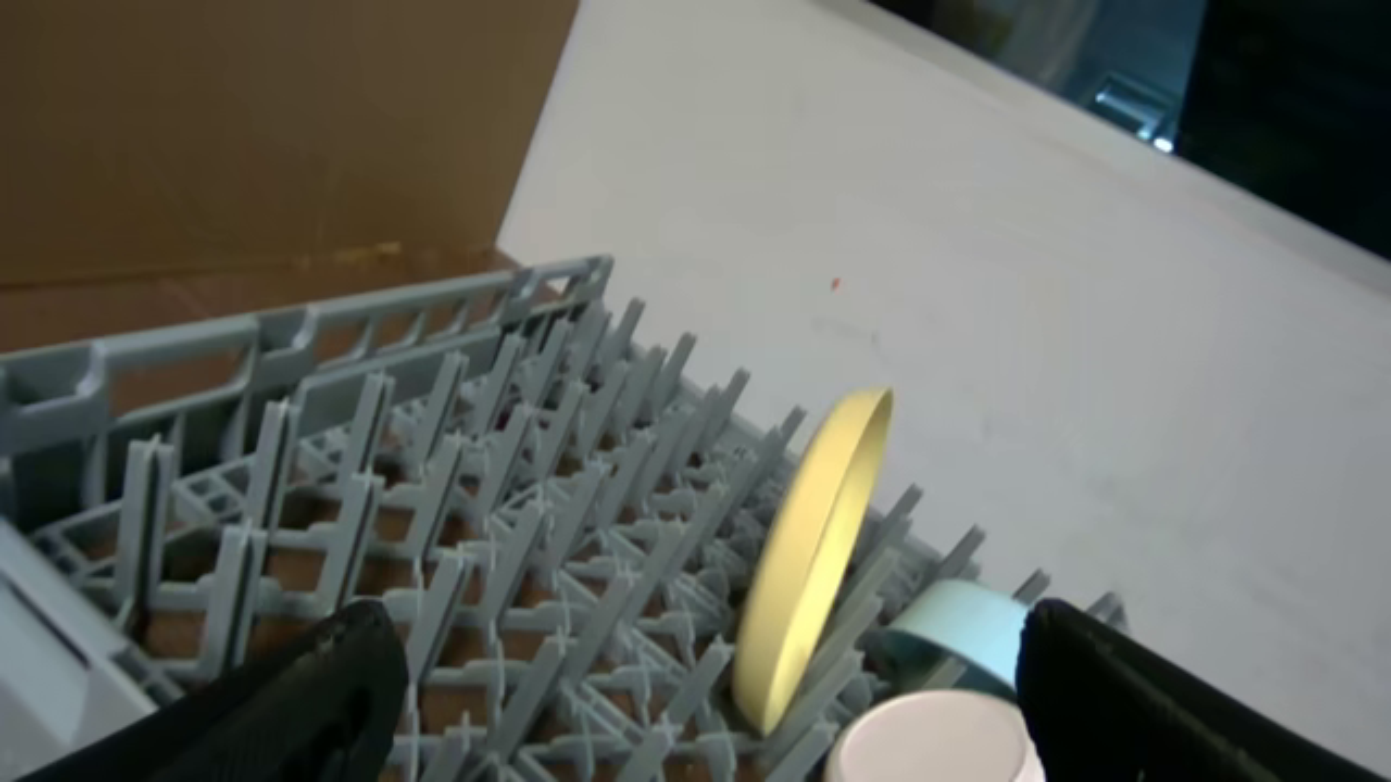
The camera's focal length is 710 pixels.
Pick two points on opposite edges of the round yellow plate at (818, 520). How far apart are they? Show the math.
Physical size ≈ 15.6 cm
Edges: (749, 718), (862, 392)
Size in the image = √((862 − 749)² + (718 − 392)²) = 345 px
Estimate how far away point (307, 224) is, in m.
0.559
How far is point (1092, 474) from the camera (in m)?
0.566
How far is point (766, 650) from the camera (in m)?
0.297
